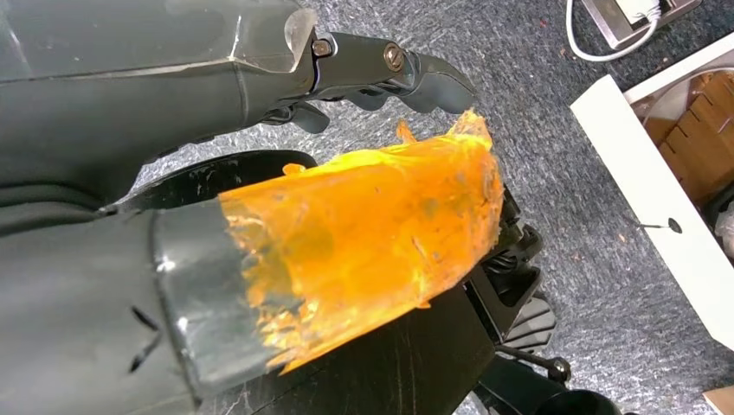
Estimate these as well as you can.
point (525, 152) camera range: 20 inches
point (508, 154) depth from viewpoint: 20 inches
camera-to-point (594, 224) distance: 19 inches
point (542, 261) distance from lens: 20 inches
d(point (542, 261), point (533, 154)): 6 inches
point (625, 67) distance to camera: 18 inches
